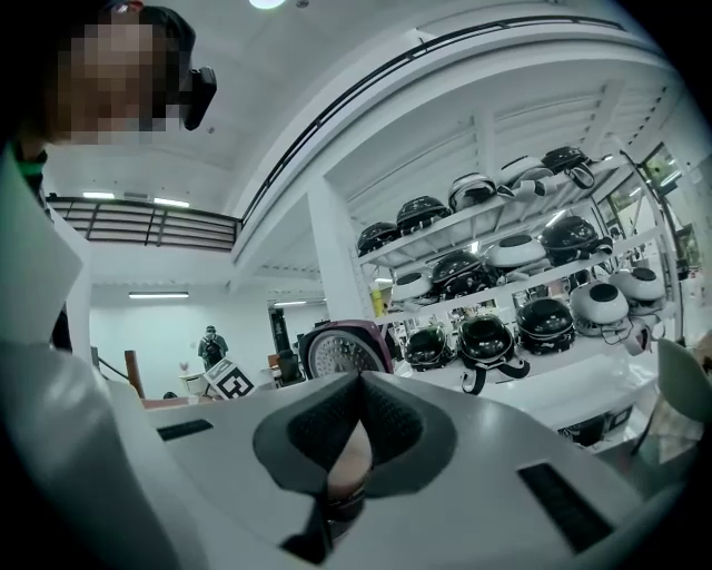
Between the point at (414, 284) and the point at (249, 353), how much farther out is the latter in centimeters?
261.2 centimetres
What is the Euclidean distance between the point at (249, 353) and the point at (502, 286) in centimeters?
476.7 centimetres
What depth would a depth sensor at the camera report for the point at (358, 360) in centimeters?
38.3 centimetres
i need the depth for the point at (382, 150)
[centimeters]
110.1 centimetres
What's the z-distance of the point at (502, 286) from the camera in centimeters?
66.0 centimetres
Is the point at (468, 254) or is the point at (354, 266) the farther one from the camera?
the point at (354, 266)
